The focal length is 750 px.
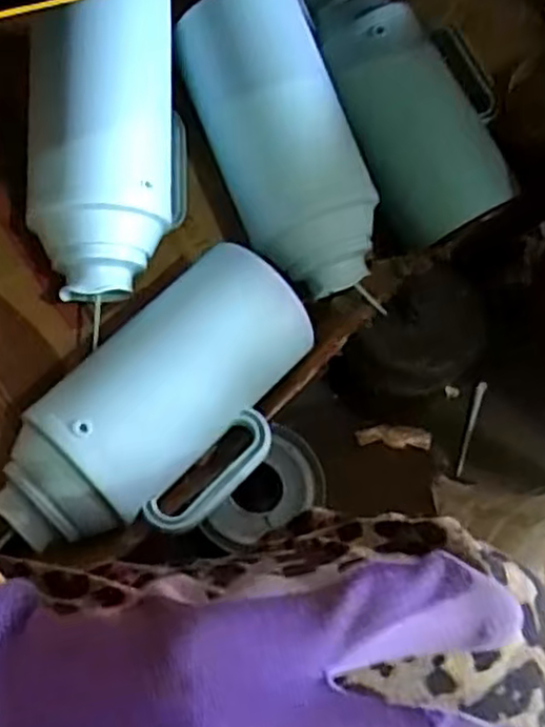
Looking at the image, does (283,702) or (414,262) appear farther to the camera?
(414,262)

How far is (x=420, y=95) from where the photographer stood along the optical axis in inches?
35.03

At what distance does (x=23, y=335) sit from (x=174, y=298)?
189 millimetres

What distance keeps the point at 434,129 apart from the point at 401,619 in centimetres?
84.0

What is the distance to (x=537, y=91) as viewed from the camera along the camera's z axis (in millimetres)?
881

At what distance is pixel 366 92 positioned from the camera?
2.900ft

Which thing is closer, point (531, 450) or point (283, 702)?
point (283, 702)

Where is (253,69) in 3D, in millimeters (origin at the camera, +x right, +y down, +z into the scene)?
(-21, -304, 768)

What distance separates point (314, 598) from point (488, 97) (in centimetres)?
86.2

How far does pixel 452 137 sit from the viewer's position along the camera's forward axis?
3.079 ft

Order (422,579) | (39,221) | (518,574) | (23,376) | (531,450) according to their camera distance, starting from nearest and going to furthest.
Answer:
(422,579) < (518,574) < (39,221) < (23,376) < (531,450)

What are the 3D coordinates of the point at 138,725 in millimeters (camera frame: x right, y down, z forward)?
(-28, 76, 159)

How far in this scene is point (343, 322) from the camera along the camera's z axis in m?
0.820

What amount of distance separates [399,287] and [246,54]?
30.5cm

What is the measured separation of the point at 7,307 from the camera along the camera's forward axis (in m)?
0.804

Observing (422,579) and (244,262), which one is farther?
(244,262)

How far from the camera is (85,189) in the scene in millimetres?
702

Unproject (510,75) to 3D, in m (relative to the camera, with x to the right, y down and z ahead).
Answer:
(0.272, -0.332, 0.877)

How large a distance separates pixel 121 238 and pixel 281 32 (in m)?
0.265

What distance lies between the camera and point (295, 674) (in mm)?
173

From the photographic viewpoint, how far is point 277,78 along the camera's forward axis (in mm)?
764

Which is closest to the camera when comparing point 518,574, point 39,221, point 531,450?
point 518,574

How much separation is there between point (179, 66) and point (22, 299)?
311 millimetres
